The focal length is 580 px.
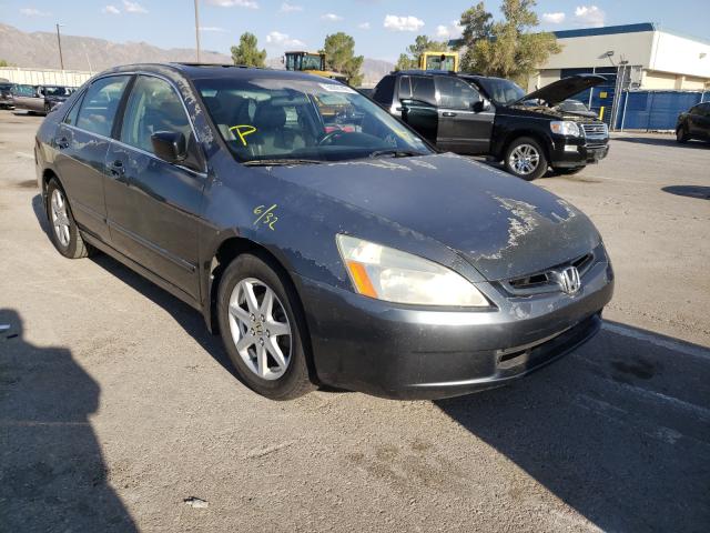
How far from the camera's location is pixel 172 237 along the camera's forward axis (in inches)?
129

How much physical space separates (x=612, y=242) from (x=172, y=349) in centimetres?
471

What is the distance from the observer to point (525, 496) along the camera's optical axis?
229 centimetres

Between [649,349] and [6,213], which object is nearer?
[649,349]

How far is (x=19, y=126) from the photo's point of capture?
20.4 meters

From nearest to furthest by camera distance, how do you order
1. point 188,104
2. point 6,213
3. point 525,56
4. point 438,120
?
point 188,104
point 6,213
point 438,120
point 525,56

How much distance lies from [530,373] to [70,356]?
2.49 m

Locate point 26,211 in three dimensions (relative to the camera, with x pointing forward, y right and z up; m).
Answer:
(6.92, -3.90, 0.65)

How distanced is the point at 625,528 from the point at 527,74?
51.6 metres

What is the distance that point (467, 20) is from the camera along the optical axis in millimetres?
51531

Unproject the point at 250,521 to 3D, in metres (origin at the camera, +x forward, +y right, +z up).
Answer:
(2.11, -0.38, -0.92)

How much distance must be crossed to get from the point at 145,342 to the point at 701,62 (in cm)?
6519

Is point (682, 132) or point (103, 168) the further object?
point (682, 132)

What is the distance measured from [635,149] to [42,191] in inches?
697

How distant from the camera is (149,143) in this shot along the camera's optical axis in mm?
3578

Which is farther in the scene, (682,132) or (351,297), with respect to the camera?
(682,132)

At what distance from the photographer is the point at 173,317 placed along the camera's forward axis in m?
3.90

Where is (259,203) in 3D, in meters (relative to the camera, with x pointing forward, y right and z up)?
(2.74, -0.45, 0.30)

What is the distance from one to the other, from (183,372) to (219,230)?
86 centimetres

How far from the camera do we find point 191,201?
3072 millimetres

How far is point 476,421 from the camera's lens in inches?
110

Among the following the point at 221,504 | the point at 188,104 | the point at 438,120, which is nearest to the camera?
the point at 221,504

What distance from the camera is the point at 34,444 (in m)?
2.49
